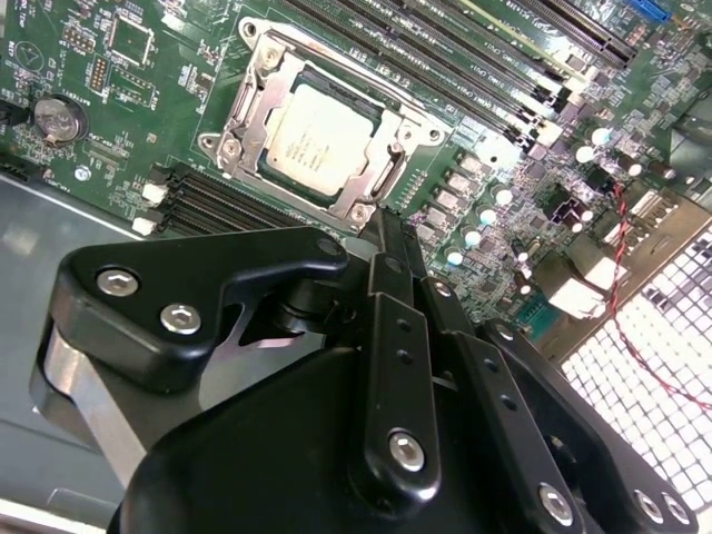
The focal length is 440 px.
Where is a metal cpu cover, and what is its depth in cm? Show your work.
Position in the image: (319, 144)
Edges: (278, 198), (354, 61)
Size in pixels = sqrt((354 - 278)^2 + (198 - 61)^2) = 157 px
True size ≈ 7.5 cm
Depth = focal length * true size / size in pixels = 440 * 7.5 / 157 = 21.0 cm
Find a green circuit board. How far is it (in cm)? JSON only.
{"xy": [151, 69], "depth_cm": 19.8}
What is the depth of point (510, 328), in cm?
12.1
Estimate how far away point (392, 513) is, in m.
0.060
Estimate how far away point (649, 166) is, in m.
0.212
